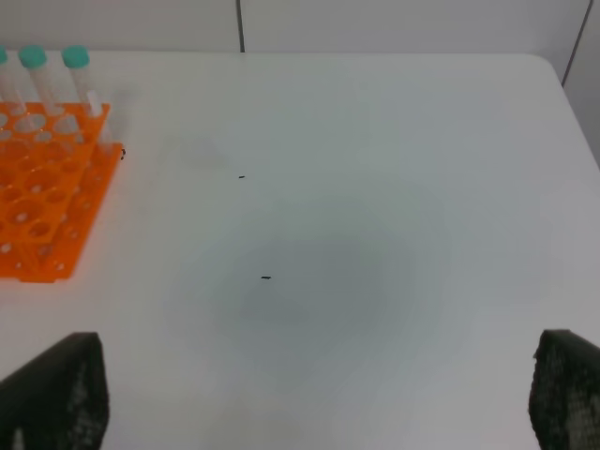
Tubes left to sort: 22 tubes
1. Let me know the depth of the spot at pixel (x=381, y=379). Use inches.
roughly 15.8 in
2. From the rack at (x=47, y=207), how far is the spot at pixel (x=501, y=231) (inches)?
roughly 14.6 in
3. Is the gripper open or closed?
The gripper is open, with its fingers wide apart.
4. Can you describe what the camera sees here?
The camera looks down at a mostly empty white surface with a couple of small dark marks on it. At the left edge there is a holder with round holes and some clear tubes with caps standing in its far end. Dark gripper fingers show at the lower left and lower right.
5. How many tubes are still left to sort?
There are 22 tubes left to sort.
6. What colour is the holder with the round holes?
The holder is orange.
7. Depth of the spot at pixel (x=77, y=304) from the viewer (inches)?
roughly 17.4 in
